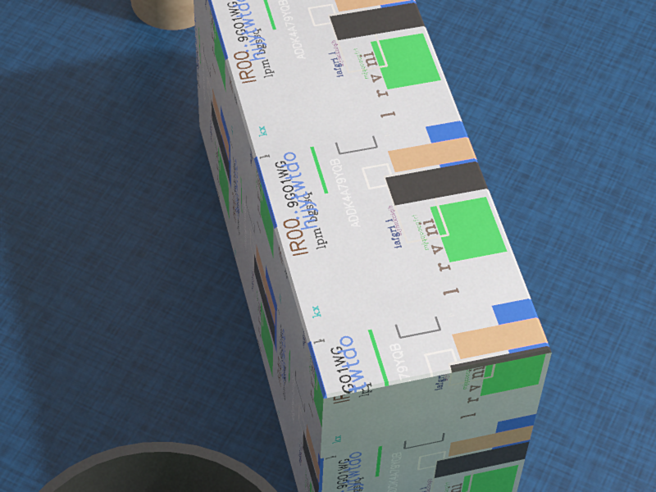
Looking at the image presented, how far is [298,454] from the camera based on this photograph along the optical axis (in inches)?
20.72

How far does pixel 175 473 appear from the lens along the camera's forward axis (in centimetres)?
45.7

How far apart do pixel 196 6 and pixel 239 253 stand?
0.085 m

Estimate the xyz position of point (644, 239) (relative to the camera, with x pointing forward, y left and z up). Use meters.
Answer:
(0.607, -0.113, 0.002)

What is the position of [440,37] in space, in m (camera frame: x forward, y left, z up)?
(0.662, -0.044, 0.081)

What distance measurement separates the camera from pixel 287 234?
48.5 cm

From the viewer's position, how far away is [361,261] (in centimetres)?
48.0

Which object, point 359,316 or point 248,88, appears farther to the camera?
point 248,88

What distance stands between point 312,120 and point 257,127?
0.054 ft

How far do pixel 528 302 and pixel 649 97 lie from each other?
199 mm

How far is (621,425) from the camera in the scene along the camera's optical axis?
561 millimetres

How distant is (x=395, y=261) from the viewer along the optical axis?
480 millimetres

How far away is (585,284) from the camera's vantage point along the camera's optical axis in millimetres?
594

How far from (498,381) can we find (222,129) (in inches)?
5.73

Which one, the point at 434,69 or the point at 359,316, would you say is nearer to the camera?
the point at 359,316

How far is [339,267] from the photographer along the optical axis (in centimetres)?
47.9

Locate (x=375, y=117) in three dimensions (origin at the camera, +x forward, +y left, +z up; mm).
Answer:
(512, -14, 39)

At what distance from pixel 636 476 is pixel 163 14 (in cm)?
25.3

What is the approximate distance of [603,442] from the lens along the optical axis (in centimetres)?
55.7

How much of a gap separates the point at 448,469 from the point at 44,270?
16.9 cm
